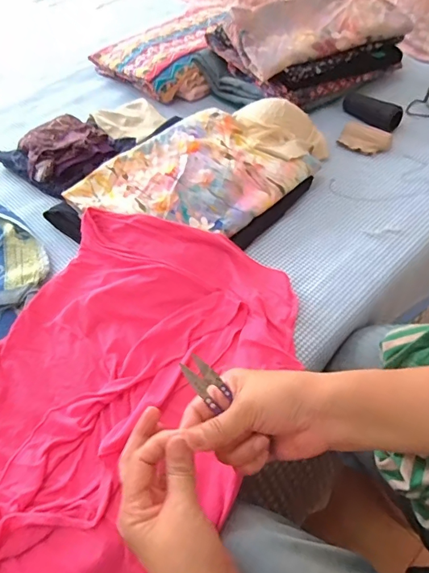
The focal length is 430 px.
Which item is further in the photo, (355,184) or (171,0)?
(171,0)

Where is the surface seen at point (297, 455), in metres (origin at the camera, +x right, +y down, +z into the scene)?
(0.064, 0.130, 0.328)

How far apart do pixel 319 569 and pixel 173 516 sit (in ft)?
0.533

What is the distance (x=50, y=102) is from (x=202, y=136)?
38.5cm

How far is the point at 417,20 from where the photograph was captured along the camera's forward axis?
0.873 metres

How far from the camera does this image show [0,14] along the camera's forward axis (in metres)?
1.239

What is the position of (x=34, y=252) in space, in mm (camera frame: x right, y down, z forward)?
(-237, -45, 561)

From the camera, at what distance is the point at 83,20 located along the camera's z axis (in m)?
1.159

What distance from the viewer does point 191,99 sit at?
827mm

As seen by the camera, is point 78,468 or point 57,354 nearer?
point 78,468

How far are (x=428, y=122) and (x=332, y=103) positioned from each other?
16.7 cm

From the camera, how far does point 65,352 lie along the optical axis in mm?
465

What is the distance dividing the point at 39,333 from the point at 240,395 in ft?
0.885

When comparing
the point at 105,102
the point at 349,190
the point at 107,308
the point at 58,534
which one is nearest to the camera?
the point at 58,534

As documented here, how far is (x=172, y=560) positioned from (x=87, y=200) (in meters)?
0.445

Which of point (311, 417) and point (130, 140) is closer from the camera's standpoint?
point (311, 417)

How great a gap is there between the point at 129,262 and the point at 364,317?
296 millimetres

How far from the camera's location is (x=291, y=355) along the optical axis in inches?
18.02

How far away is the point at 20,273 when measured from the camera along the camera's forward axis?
0.521 m

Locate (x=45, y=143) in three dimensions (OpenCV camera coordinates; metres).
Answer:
(-0.264, -0.223, 0.669)

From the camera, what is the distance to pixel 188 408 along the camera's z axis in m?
0.343

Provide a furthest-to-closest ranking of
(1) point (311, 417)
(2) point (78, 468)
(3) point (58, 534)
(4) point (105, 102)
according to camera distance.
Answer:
(4) point (105, 102) > (2) point (78, 468) > (3) point (58, 534) > (1) point (311, 417)

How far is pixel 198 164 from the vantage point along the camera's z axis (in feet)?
2.003
